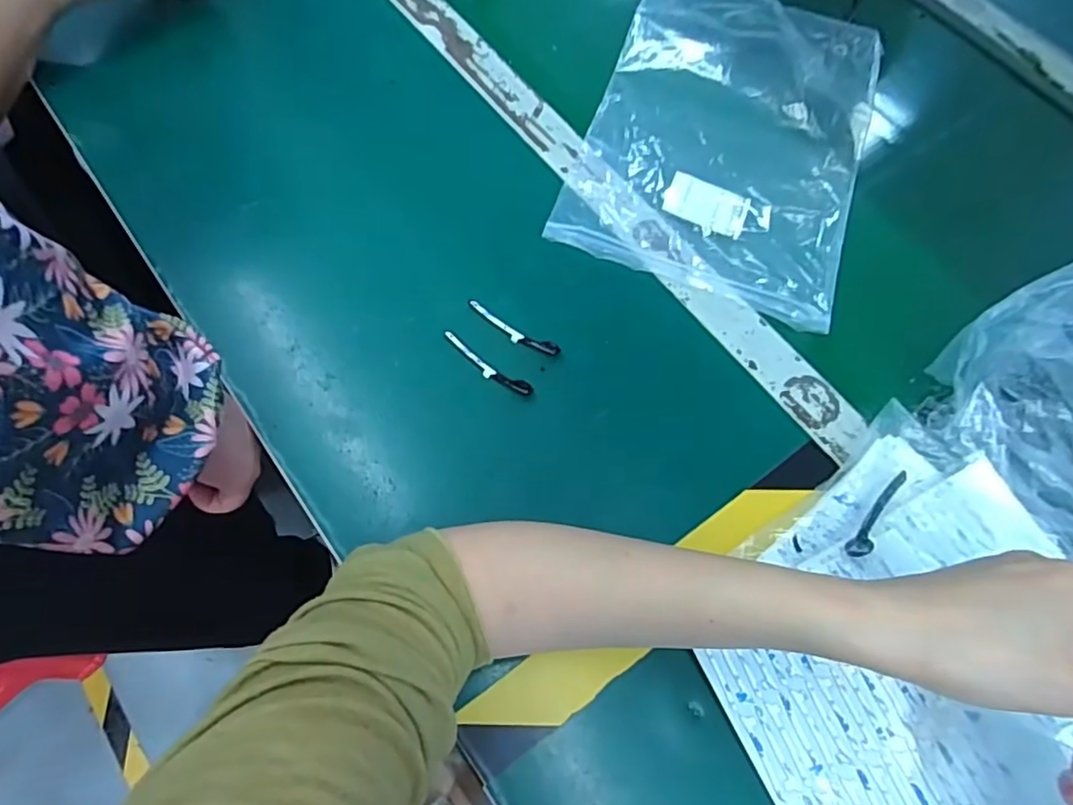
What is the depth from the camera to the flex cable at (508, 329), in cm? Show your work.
Opposite edges: (468, 304), (560, 354)
True size across the view ≈ 7.4 cm
Apparent size = √((560 - 468)² + (354 - 304)²) = 105 px
Focal length ≈ 610 px
Distance = focal length × true size / apparent size = 610 × 7.4 / 105 = 43.0 cm
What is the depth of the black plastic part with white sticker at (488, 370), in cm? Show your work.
Opposite edges: (443, 335), (532, 394)
True size across the view ≈ 7.3 cm
Apparent size = √((532 - 443)² + (394 - 335)²) = 107 px
Distance = focal length × true size / apparent size = 610 × 7.3 / 107 = 41.6 cm
